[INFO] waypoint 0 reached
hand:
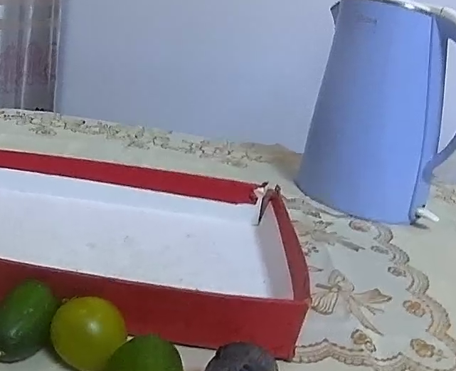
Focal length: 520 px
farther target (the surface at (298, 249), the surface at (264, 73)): the surface at (264, 73)
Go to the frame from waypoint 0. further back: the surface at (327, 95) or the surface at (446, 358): the surface at (327, 95)
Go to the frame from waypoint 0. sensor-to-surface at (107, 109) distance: 144.9 cm
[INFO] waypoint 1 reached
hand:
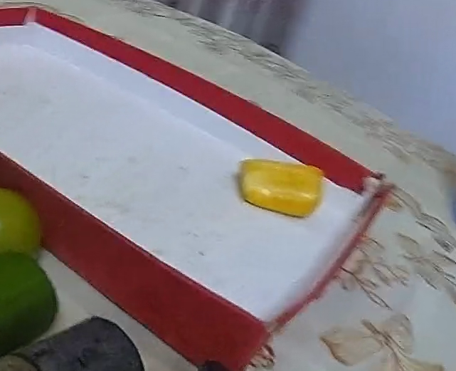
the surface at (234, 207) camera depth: 30.3 cm
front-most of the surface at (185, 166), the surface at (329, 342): the surface at (329, 342)
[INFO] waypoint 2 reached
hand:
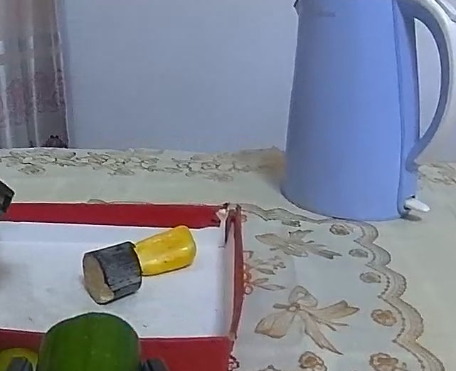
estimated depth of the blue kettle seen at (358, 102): 50.9 cm
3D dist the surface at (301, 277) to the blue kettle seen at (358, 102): 20.0 cm
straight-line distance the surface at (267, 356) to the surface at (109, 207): 19.8 cm
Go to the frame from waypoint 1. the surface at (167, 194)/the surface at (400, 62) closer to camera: the surface at (167, 194)
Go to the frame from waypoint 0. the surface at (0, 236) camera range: 33.6 cm
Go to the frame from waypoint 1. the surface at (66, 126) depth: 31.6 cm
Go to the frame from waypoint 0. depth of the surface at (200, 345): 26.4 cm
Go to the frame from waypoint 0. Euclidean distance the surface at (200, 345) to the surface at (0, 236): 16.6 cm
